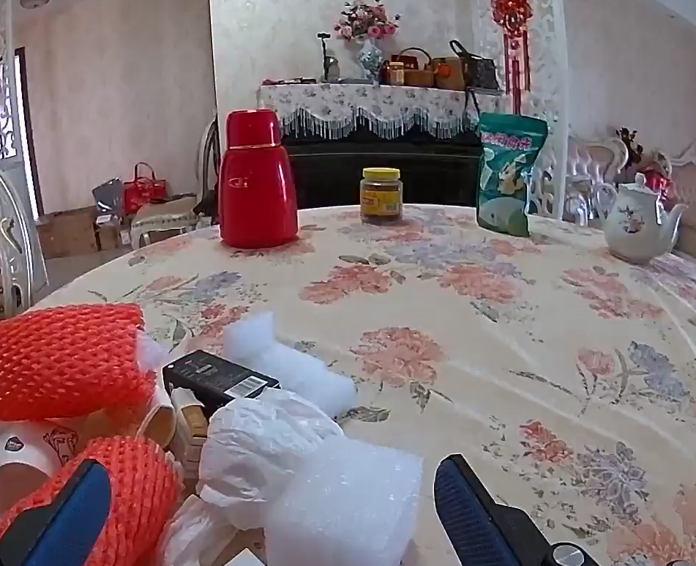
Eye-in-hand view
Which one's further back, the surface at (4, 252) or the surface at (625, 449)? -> surface at (4, 252)
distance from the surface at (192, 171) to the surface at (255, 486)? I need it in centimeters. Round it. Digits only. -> 409
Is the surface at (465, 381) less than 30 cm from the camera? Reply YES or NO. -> NO
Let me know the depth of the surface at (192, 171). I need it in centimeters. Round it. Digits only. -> 388
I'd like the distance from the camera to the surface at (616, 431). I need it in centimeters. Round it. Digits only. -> 30
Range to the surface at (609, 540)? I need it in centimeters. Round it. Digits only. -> 21
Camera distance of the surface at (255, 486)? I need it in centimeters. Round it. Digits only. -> 20
